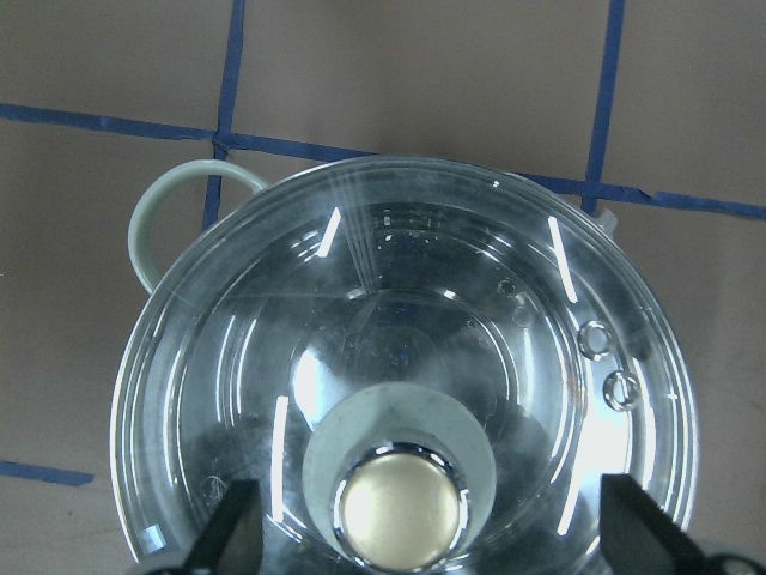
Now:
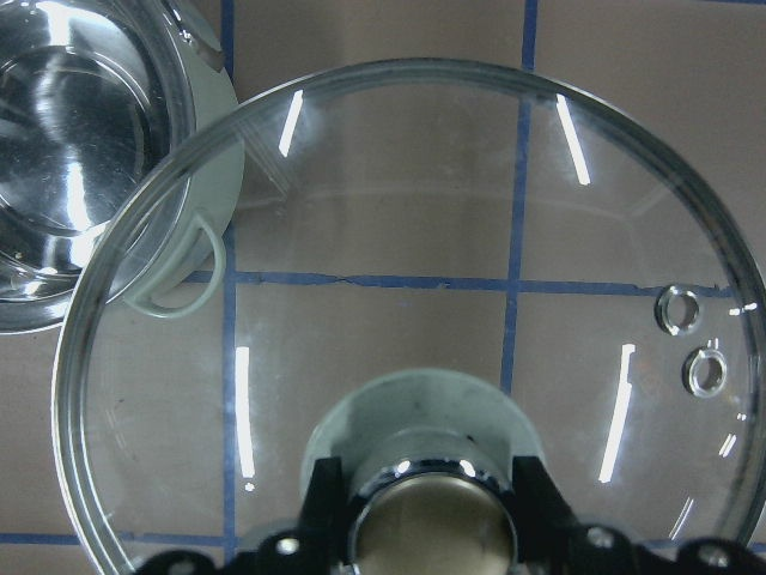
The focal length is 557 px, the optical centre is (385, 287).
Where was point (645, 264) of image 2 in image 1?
out of view
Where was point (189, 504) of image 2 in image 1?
out of view
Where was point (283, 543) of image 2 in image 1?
on the gripper
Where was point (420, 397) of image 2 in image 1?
moved
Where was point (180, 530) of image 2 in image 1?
out of view
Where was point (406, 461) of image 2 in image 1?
moved
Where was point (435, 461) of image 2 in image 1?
moved
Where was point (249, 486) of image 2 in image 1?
out of view
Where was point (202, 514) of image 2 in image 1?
out of view
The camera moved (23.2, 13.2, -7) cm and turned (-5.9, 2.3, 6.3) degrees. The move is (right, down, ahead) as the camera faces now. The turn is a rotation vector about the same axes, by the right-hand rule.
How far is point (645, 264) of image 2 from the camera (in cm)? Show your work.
Match in image 1: out of view, so can't triangulate
Depth ~ 45.5 cm
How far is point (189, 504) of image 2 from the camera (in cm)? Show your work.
Match in image 1: out of view, so can't triangulate
Depth ~ 43.9 cm
